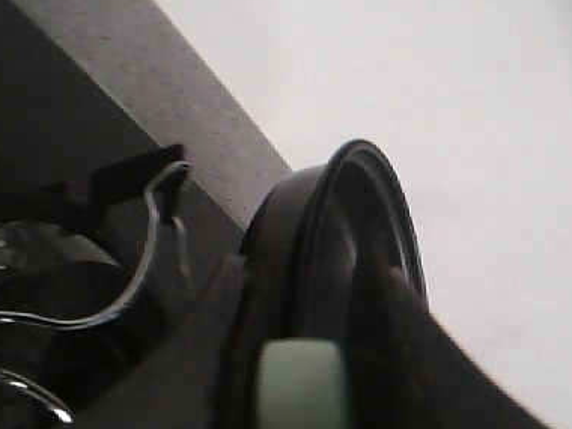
How far back from the point at column 384, row 225 is the point at column 255, row 98 along the optical axis? Report lengths in mm.
Answer: Approx. 271 mm
What's the as-the-crow-flies distance from the point at column 255, row 98 to the point at column 518, row 420? Report lengths in mm.
Answer: Approx. 476 mm
How far is the point at column 60, row 190 from where the picture was taken? Report lengths in mm.
Answer: Approx. 354 mm
Figure out the depth difference between the point at column 363, row 71 and the closer point at column 518, row 420
Report lengths in mm.
Answer: Approx. 428 mm
Judging from the image, how far is the point at column 565, row 420 from the point at column 384, row 225? Report lengths in mm.
Answer: Approx. 824 mm
Is the point at column 414, row 426 out past 120 mm from the camera?
Answer: No
